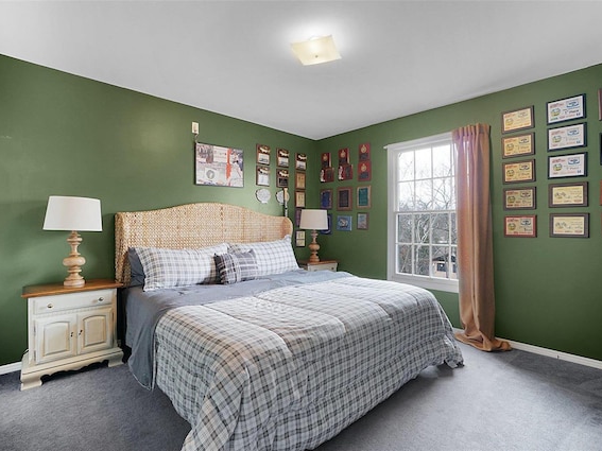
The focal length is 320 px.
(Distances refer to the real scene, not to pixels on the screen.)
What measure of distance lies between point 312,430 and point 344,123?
3.55 metres

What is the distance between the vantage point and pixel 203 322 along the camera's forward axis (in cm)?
180

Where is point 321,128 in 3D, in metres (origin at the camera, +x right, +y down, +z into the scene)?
(0.28, -1.34, 4.42)

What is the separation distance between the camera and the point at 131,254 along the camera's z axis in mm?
2938

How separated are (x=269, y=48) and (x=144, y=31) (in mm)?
863

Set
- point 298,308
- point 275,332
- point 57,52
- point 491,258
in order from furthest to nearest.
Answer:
1. point 491,258
2. point 57,52
3. point 298,308
4. point 275,332

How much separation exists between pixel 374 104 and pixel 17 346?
13.2 feet

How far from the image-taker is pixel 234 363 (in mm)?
1413

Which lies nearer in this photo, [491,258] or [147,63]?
[147,63]

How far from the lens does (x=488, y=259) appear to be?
3.16 metres

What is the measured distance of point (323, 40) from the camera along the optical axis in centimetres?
225

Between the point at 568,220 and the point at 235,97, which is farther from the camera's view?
the point at 235,97

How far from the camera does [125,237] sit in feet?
9.88

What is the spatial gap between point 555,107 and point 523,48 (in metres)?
0.78

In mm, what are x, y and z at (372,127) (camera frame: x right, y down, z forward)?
(943, -1296, 4225)

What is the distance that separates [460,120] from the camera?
3.42 metres

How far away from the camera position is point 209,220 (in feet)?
11.9

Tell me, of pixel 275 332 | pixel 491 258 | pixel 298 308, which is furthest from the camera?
pixel 491 258

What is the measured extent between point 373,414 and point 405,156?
2.98 metres

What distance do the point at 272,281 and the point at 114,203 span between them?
1702 mm

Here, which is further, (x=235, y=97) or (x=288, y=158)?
(x=288, y=158)

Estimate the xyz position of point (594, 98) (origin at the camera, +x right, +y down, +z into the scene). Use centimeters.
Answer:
(244, -106, 264)

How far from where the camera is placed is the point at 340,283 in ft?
9.43
